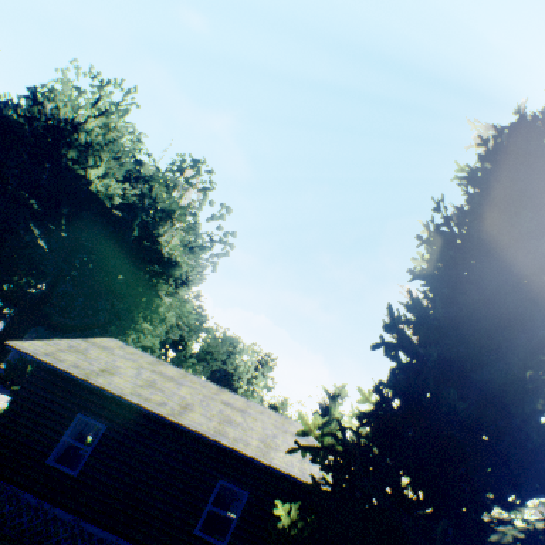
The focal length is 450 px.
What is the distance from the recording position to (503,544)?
11.0 metres

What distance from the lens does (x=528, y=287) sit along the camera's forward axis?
11046mm

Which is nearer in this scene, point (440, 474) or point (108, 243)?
point (440, 474)

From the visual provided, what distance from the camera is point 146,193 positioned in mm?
31054

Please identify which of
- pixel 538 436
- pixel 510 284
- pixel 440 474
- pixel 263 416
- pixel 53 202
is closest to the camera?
pixel 538 436

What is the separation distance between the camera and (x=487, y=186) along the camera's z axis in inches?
582

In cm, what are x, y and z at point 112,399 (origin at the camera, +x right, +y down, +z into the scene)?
(-506, 414, 1577)

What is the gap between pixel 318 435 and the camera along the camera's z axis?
12117 mm

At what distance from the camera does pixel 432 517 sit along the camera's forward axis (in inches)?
427

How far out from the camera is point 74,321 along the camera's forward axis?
34.9m

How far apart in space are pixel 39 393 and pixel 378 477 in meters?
11.1

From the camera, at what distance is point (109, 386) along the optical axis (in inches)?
588

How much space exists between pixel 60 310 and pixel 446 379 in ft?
112

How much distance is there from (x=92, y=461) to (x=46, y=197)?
1668 cm

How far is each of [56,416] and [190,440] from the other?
431cm

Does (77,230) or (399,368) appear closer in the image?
(399,368)

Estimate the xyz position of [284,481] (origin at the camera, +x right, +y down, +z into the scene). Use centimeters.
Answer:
(48, 663, 1459)

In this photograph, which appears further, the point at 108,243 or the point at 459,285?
the point at 108,243

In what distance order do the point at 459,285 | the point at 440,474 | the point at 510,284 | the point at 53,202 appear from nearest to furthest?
1. the point at 440,474
2. the point at 510,284
3. the point at 459,285
4. the point at 53,202

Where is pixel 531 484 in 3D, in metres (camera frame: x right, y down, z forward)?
(6.36, 5.19, 10.42)

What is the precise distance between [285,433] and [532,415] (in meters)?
10.1

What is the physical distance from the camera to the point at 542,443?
31.0 ft

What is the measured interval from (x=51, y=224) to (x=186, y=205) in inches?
382
